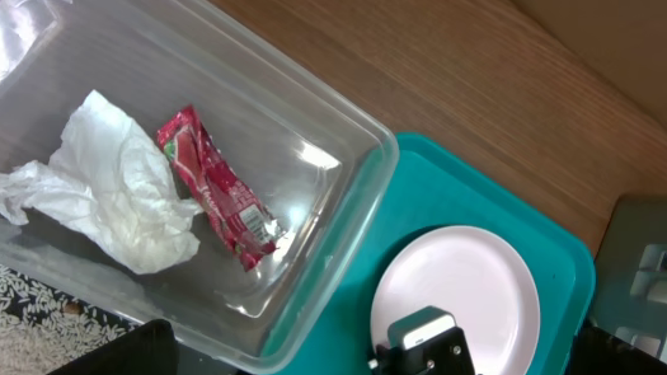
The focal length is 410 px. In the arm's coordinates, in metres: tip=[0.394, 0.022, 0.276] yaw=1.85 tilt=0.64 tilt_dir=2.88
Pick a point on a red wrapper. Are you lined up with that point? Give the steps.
Red wrapper: pixel (243, 223)
Spot straight below the gripper: (258, 260)
Error right in the image ≈ -0.016 m
Error up in the image ≈ 0.032 m
Image right, in the arm's axes = (cos(yaw), sin(yaw)) = (cos(1.85), sin(1.85)) = (-0.276, 0.961)
Image up, in the arm's axes = (-sin(yaw), cos(yaw)) = (-0.961, -0.276)
Move = error right × image right + error up × image up = -0.016 × (-0.276, 0.961) + 0.032 × (-0.961, -0.276) = (-0.026, -0.024) m
New position = tip + move = (0.394, 0.022) + (-0.026, -0.024) = (0.368, -0.002) m
Distance to move = √((-0.026)² + (-0.024)²) = 0.035 m
Lined up (within 0.02 m)? 0.035 ≥ 0.02, so no
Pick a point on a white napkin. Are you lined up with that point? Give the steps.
White napkin: pixel (102, 188)
Spot straight below the gripper: (258, 260)
Error right in the image ≈ -0.111 m
Error up in the image ≈ 0.054 m
Image right, in the arm's axes = (cos(yaw), sin(yaw)) = (cos(1.85), sin(1.85)) = (-0.276, 0.961)
Image up, in the arm's axes = (-sin(yaw), cos(yaw)) = (-0.961, -0.276)
Move = error right × image right + error up × image up = -0.111 × (-0.276, 0.961) + 0.054 × (-0.961, -0.276) = (-0.021, -0.122) m
New position = tip + move = (0.394, 0.022) + (-0.021, -0.122) = (0.373, -0.100) m
Distance to move = √((-0.021)² + (-0.122)²) = 0.124 m
Lined up (within 0.02 m)? 0.124 ≥ 0.02, so no
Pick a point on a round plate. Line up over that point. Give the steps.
Round plate: pixel (460, 272)
Spot straight below the gripper: (258, 260)
Error right in the image ≈ 0.197 m
Error up in the image ≈ -0.014 m
Image right, in the arm's axes = (cos(yaw), sin(yaw)) = (cos(1.85), sin(1.85)) = (-0.276, 0.961)
Image up, in the arm's axes = (-sin(yaw), cos(yaw)) = (-0.961, -0.276)
Move = error right × image right + error up × image up = 0.197 × (-0.276, 0.961) + (-0.014) × (-0.961, -0.276) = (-0.041, 0.193) m
New position = tip + move = (0.394, 0.022) + (-0.041, 0.193) = (0.353, 0.215) m
Distance to move = √((-0.041)² + 0.193²) = 0.197 m
Lined up before moving (within 0.02 m)? 0.197 ≥ 0.02, so no
